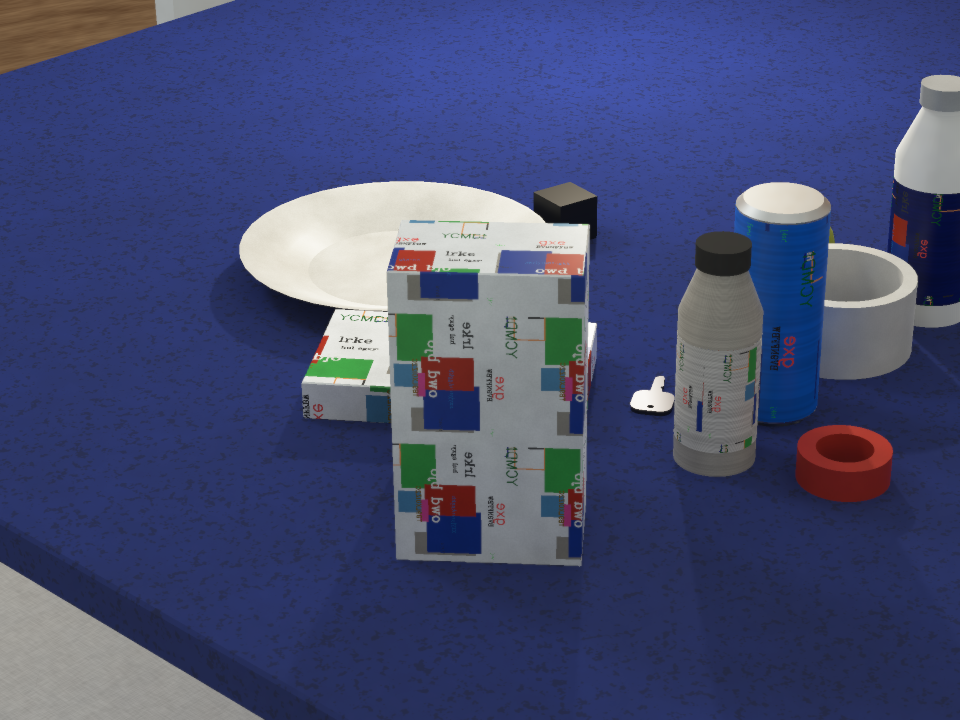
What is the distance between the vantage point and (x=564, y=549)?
109.9 centimetres

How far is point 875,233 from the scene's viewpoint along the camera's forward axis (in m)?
1.473

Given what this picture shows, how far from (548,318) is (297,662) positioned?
8.13 inches

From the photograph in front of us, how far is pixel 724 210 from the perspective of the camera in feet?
4.957

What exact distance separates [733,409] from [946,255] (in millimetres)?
236

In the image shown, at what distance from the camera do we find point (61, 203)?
153.5 centimetres

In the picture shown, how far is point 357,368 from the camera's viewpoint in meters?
1.250

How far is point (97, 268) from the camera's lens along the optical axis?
56.52 inches

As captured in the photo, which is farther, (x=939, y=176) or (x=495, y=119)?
(x=495, y=119)

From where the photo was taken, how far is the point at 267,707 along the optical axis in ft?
3.382

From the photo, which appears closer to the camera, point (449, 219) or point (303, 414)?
point (303, 414)

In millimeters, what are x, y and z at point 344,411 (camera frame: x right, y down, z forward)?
(-79, 30, 1240)

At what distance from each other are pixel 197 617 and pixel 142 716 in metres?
1.317

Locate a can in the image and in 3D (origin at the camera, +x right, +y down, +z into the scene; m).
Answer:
(787, 293), at (0.172, -0.037, 1.188)

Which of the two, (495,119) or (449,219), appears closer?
(449,219)

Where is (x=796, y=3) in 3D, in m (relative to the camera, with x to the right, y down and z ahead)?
(0.286, -0.322, 1.924)

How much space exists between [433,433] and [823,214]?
0.869ft

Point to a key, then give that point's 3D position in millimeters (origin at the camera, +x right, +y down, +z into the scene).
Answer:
(653, 400), at (102, 24, 1255)

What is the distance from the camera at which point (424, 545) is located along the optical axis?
110.4cm
